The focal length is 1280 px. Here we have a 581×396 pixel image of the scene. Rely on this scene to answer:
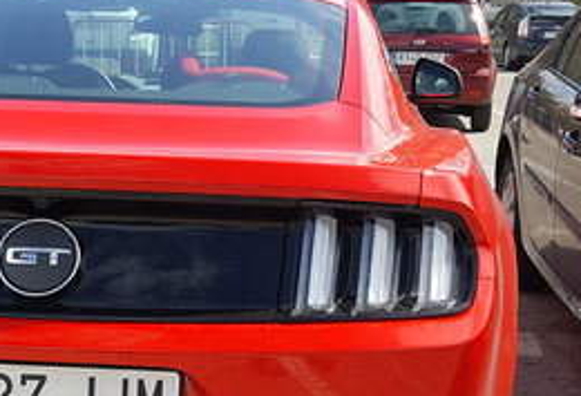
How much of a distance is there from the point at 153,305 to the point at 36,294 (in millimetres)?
222

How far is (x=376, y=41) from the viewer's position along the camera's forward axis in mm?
3530

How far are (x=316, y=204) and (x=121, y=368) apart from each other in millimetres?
489

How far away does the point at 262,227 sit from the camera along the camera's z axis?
2464 mm

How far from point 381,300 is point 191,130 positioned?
528mm

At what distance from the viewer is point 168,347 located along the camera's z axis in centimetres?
237

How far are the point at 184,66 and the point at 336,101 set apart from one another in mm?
432

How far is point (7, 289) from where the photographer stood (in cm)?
241

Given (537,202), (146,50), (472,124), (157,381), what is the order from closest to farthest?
1. (157,381)
2. (146,50)
3. (537,202)
4. (472,124)

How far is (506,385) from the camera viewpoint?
9.09ft

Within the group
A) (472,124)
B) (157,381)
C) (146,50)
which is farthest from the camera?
(472,124)

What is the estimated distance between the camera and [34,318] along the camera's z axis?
2391mm

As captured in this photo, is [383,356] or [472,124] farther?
[472,124]

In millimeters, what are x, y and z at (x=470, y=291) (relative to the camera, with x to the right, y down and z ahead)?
(355, 187, 2550)

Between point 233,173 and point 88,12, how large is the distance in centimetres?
114

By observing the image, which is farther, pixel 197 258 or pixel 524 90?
pixel 524 90

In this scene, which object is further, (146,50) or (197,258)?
(146,50)

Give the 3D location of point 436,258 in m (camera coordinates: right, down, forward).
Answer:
(0.29, 0.12, 2.53)

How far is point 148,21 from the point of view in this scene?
3.39 m

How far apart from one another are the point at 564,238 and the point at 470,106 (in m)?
10.1

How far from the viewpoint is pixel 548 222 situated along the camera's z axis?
5.30 meters

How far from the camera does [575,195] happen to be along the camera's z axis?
4.80 meters

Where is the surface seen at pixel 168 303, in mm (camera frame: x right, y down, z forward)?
(-232, 200, 2419)
